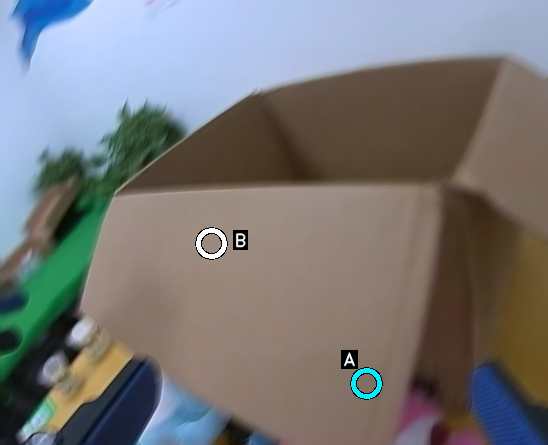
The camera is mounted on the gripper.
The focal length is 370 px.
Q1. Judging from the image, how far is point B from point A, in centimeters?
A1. 16.1

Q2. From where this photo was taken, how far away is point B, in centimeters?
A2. 28.3

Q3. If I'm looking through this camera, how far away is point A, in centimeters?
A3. 17.0

